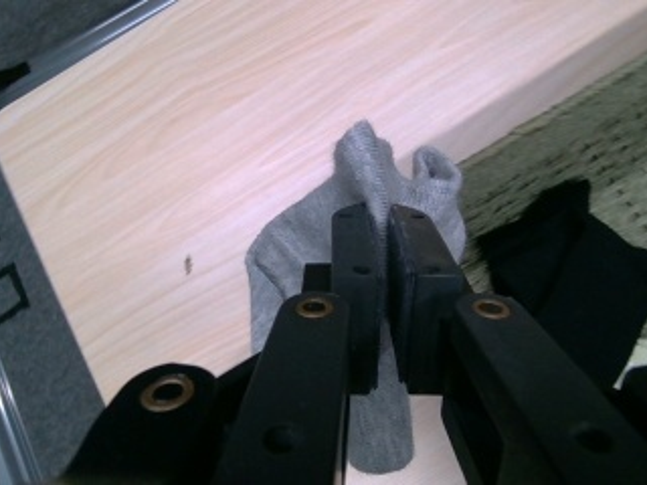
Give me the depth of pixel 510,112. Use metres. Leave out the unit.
0.342
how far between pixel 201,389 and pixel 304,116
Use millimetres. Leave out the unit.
332
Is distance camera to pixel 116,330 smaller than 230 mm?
No.
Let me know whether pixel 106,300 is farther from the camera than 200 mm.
Yes.
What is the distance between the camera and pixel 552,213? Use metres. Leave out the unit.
0.307
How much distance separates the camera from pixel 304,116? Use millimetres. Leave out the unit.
370
